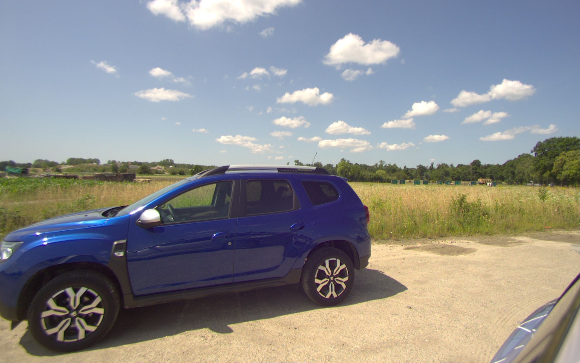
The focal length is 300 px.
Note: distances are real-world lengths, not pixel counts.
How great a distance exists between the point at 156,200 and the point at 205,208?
1443 mm

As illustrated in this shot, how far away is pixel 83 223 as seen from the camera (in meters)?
2.79

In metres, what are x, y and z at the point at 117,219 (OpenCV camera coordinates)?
(-1.64, 0.39, 2.92)

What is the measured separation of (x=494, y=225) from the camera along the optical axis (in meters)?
9.64

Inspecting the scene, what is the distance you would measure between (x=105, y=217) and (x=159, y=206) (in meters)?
0.51

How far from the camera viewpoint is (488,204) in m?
12.4

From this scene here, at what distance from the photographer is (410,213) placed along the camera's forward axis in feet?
28.9

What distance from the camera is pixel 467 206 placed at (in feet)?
34.4

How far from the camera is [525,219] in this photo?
10488mm

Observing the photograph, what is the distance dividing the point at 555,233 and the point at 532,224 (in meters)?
0.82

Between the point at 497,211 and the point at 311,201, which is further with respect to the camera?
the point at 497,211

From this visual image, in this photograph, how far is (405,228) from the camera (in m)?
8.53

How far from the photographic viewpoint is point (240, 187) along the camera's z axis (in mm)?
3428

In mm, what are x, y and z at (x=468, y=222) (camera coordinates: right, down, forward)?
(5678, 1318, 9316)

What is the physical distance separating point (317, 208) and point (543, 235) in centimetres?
909

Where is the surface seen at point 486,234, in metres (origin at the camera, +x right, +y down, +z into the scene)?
(5.88, 1.61, 8.81)

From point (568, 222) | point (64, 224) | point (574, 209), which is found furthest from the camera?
point (574, 209)

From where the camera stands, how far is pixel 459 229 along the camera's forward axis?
351 inches

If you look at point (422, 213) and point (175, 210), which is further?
point (422, 213)

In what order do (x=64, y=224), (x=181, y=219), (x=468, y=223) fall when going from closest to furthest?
(x=64, y=224) < (x=181, y=219) < (x=468, y=223)

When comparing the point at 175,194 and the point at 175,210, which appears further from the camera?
the point at 175,210

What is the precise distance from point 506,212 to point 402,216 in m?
4.46

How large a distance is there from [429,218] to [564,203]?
27.2 feet
